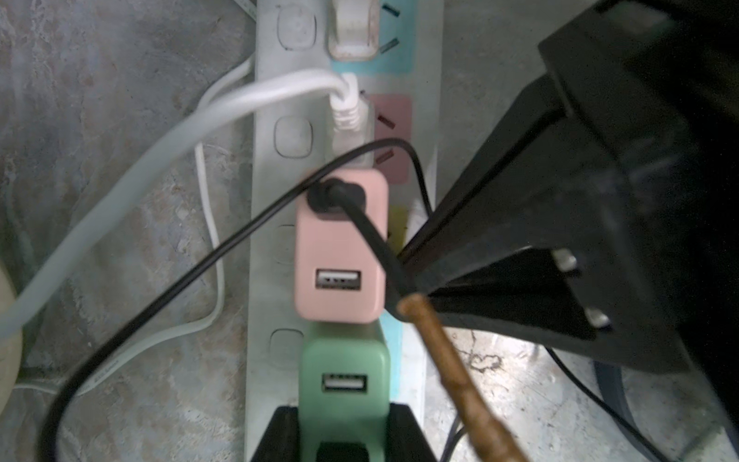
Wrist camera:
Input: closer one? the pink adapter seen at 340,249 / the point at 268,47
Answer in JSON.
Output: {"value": "pink adapter seen at 340,249"}
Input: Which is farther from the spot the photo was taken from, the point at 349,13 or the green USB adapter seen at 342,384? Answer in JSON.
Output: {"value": "point at 349,13"}
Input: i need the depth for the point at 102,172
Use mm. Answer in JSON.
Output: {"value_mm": 153}
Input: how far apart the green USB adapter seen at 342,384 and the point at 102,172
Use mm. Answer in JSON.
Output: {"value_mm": 168}
